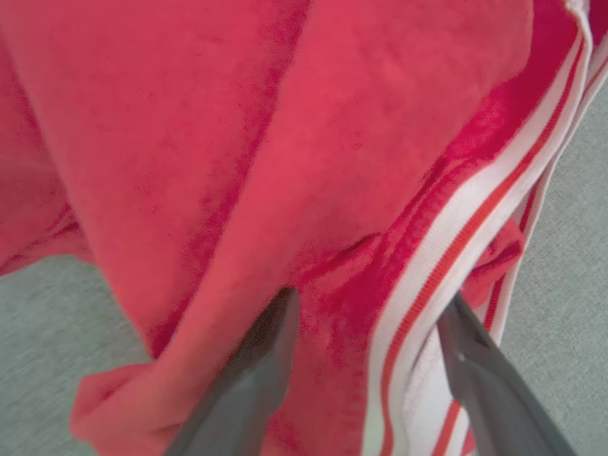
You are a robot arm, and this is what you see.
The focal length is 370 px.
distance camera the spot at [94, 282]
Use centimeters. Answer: Around 12.8 cm.
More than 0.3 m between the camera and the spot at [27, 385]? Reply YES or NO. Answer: NO.
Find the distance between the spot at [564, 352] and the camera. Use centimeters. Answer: Depth: 13.7 cm.
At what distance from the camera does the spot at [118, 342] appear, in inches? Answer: I'd say 5.0 in.
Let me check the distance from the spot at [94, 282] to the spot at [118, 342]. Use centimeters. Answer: They're about 2.0 cm apart.
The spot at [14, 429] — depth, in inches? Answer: The depth is 5.0 in.
